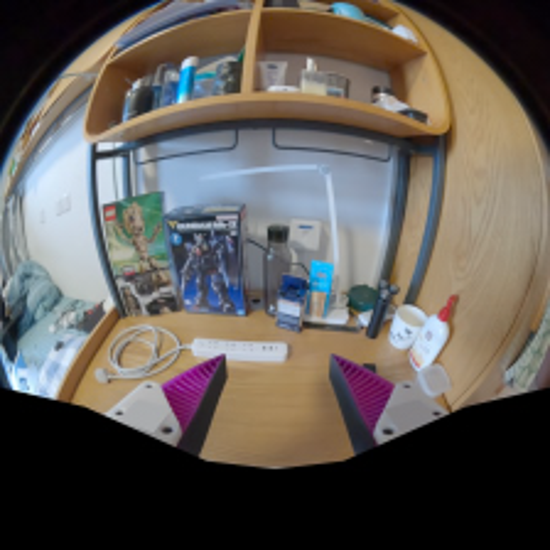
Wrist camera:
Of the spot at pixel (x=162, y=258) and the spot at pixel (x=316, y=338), the spot at pixel (x=316, y=338) is lower.
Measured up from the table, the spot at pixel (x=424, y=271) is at 18.8 cm.
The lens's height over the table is 39.8 cm.
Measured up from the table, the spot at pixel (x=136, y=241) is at 23.9 cm.
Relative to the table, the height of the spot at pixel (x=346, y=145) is 48.8 cm.
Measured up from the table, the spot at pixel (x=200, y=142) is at 49.3 cm.
